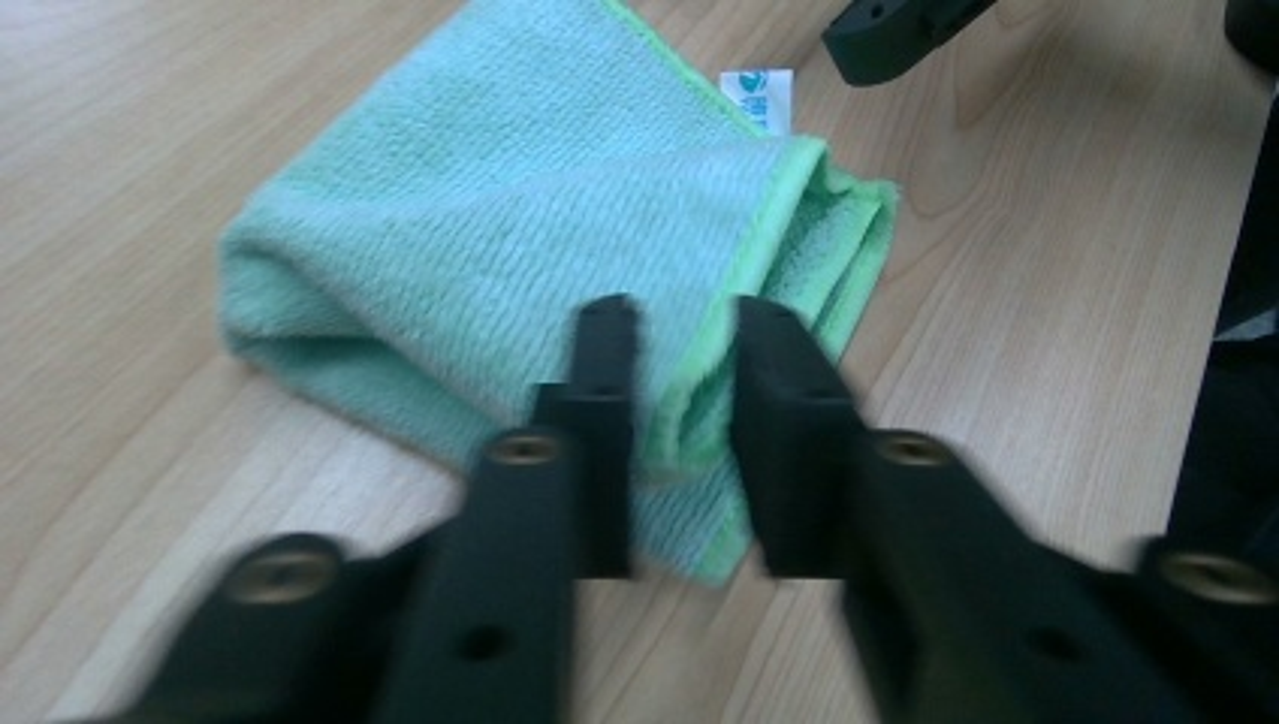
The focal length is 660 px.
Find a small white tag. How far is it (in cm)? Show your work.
Pixel: (758, 88)
Endpoints: (737, 102), (791, 102)
Size in the image = 791 − 737 = 54 px
Real size ≈ 1.6 cm
Distance = focal length × real size ÷ size in the image = 660 × 1.6 ÷ 54 = 19.6 cm
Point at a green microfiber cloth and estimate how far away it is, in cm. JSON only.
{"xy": [544, 176], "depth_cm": 14.1}
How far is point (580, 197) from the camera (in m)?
0.135
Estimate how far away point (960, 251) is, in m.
0.196
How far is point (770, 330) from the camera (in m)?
0.100
